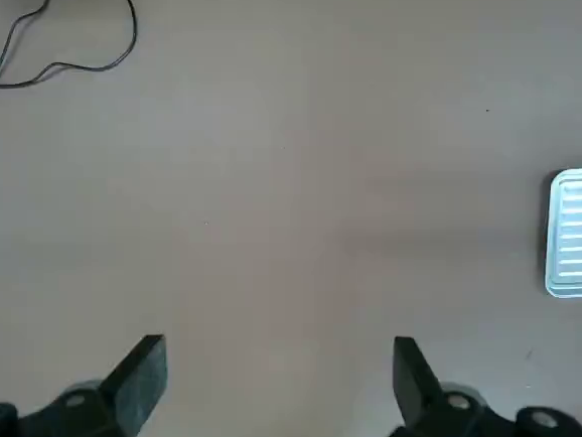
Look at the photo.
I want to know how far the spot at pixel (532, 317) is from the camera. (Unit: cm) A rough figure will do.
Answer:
61
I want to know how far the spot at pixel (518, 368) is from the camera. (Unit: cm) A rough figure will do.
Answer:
62
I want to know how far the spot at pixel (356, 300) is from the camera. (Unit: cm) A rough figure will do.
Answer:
62
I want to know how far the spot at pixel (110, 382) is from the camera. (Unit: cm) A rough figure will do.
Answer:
11
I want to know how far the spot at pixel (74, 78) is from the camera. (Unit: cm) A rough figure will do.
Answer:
59
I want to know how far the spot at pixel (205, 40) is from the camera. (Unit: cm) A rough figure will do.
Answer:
56
